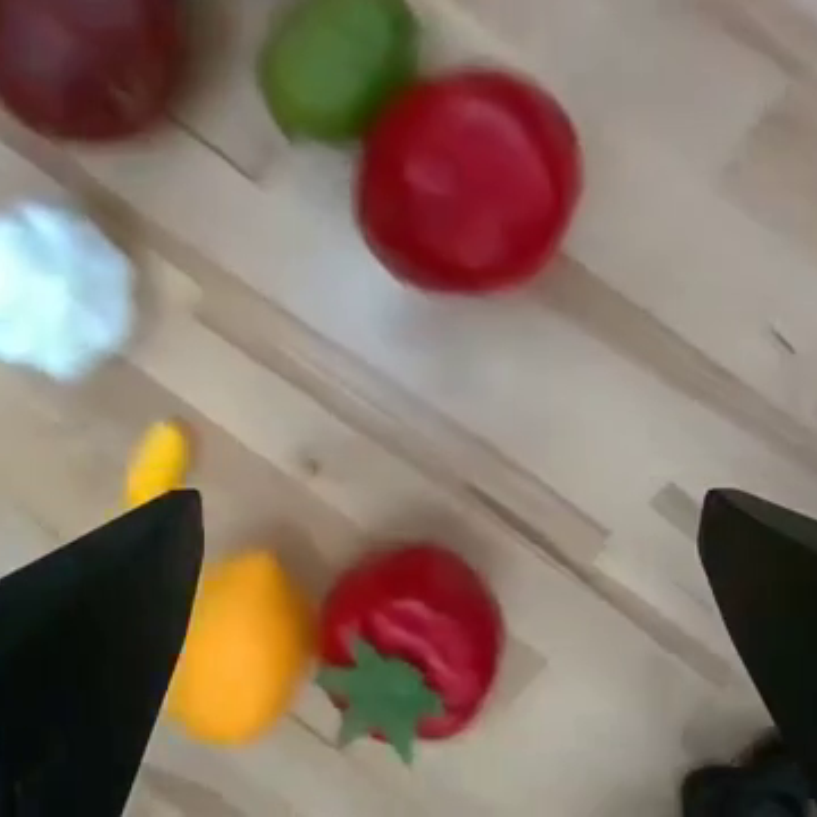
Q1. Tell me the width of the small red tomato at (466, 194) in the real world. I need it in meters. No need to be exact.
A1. About 0.06 m.

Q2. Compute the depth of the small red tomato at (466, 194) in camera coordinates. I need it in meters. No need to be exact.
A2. About 0.20 m.

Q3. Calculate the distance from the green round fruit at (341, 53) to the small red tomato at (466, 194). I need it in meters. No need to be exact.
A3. About 0.06 m.

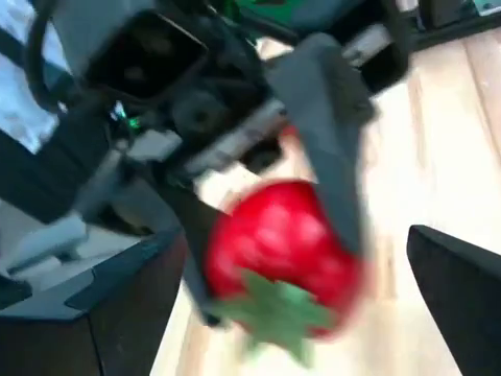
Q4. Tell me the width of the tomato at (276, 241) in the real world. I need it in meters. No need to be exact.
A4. About 0.04 m.

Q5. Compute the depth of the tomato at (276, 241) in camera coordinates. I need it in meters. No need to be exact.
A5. About 0.12 m.

